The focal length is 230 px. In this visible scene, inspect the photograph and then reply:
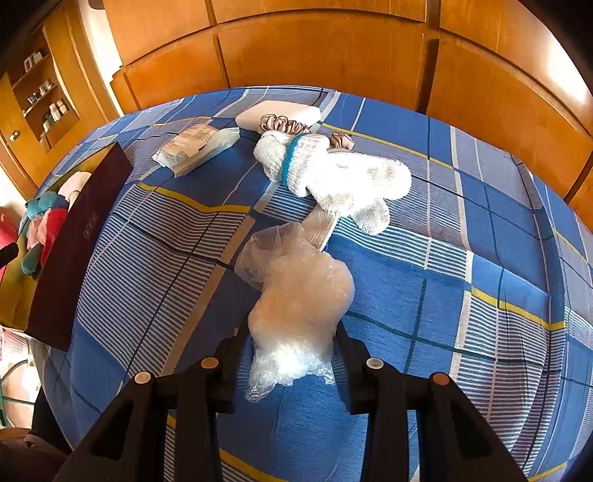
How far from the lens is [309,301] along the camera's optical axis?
9.7 centimetres

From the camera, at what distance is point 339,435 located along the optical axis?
0.094 meters

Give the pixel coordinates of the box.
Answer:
[74, 240]

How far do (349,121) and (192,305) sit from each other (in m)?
0.260

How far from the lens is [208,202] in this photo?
18.7cm

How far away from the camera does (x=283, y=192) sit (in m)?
0.180

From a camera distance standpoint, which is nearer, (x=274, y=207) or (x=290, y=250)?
(x=290, y=250)

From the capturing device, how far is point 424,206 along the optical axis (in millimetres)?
170

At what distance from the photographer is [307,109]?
0.207 meters

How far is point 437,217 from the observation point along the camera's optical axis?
164 millimetres

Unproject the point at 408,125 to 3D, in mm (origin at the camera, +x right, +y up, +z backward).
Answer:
(150, 172, -227)

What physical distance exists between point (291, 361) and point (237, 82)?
1.613 ft

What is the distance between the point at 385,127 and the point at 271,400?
0.296m

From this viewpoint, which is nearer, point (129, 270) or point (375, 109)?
point (129, 270)

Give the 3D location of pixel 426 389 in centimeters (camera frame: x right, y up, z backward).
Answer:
(4.8, -4.7, -6.2)

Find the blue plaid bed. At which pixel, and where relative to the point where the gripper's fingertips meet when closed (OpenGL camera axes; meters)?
(463, 278), offset (0.126, 0.022, -0.005)

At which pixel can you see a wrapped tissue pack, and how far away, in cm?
(196, 146), 19.9 cm

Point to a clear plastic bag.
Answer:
[296,296]

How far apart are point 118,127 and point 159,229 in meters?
0.543

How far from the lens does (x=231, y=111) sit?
285 millimetres

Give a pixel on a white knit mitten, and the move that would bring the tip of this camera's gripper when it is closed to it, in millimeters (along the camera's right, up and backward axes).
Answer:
(334, 170), offset (27, 95, -12)

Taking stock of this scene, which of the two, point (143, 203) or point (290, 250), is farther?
point (143, 203)
